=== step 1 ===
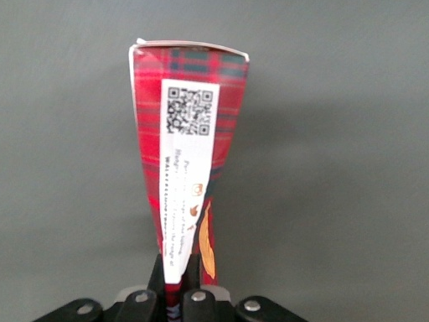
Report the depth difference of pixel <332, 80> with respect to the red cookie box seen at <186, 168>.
10.9 centimetres
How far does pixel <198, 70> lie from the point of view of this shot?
11.6 centimetres
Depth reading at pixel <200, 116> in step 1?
11.9 centimetres
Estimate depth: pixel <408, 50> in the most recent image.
23.0 centimetres
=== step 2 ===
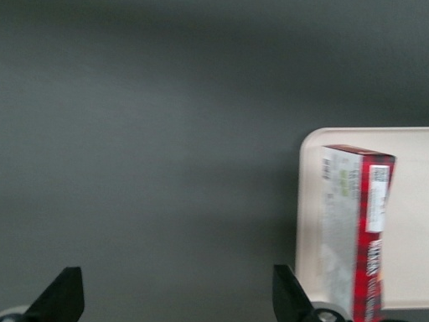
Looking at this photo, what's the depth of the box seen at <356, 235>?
37.3 centimetres
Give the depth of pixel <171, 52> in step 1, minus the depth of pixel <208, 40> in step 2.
-31.0 centimetres
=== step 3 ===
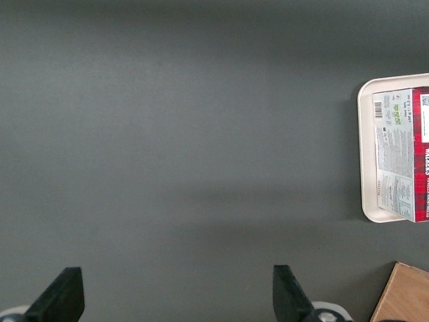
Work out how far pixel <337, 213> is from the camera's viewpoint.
61.9 centimetres
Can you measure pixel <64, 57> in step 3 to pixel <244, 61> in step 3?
31.0 centimetres
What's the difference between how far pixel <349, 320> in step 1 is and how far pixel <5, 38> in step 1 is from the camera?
7.7 centimetres
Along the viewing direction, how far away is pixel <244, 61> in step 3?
57.3 centimetres
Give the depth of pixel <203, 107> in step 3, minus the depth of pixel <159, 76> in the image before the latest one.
15.0 centimetres
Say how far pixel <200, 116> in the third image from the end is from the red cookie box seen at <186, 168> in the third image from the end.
2.0 centimetres
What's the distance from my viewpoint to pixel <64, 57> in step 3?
54.3 centimetres
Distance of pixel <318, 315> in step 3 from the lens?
10.5 centimetres
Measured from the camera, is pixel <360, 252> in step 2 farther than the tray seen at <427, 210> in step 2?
nope
